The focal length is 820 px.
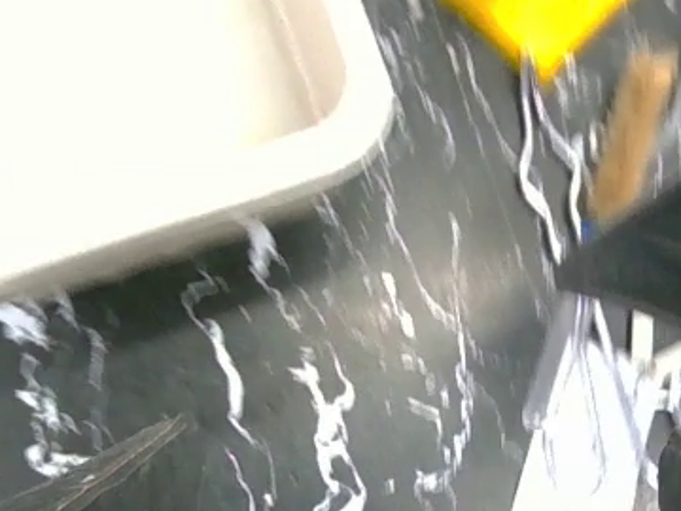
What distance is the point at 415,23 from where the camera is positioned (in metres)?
0.45

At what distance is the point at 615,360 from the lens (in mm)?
409

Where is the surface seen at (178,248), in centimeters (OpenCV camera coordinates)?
(-8.0, -0.2, 42.7)

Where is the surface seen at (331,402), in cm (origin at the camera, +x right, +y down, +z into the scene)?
(-0.4, 7.4, 41.3)

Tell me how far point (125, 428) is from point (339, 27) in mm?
229

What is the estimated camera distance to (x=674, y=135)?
0.43 meters

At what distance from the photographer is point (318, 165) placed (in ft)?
0.94

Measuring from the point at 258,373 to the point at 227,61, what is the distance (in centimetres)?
16.1

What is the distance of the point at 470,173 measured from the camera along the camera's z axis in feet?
1.42

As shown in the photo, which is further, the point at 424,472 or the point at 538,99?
the point at 538,99

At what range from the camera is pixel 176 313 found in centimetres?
42.3

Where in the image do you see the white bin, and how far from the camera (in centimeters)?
(57, 243), 28.1 centimeters

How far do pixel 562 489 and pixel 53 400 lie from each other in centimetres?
25.8

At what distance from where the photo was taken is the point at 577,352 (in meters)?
0.41

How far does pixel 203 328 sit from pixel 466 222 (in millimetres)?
145

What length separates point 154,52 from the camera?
1.455ft

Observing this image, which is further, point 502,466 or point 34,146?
point 34,146
